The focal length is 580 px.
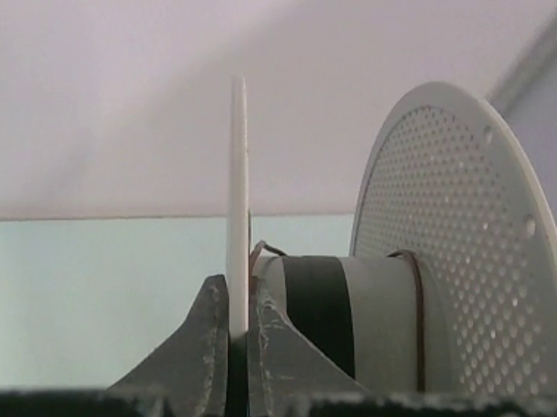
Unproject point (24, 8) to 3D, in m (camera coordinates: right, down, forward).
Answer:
(-0.249, -0.196, 0.550)

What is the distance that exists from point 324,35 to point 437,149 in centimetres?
60.3

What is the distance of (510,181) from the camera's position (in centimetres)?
13.6

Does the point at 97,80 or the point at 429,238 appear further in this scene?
the point at 97,80

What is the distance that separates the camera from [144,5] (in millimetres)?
604

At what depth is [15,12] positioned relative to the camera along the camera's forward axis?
550mm

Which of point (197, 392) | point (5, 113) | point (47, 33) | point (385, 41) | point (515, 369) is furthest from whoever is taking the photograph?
point (385, 41)

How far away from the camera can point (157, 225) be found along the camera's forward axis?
32.91 inches

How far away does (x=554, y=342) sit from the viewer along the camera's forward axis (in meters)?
0.12

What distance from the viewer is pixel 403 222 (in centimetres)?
20.0

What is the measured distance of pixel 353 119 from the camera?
0.89 metres

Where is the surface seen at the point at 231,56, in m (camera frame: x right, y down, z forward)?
(-0.058, -0.185, 0.702)

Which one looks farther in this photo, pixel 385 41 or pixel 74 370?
pixel 385 41

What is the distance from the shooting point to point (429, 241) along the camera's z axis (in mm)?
176

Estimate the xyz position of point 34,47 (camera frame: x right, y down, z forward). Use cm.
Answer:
(-25.3, -16.7, 58.4)

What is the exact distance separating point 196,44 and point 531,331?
603mm

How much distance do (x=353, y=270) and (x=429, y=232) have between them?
1.04 inches

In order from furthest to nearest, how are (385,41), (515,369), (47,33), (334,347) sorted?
(385,41) → (47,33) → (334,347) → (515,369)

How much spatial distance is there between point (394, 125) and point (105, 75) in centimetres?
50.6

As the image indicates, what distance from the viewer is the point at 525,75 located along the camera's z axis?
37.21 inches

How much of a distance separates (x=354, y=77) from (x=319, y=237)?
0.28 meters

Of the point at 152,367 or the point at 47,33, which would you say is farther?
the point at 47,33

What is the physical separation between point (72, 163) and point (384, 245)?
58.6 cm
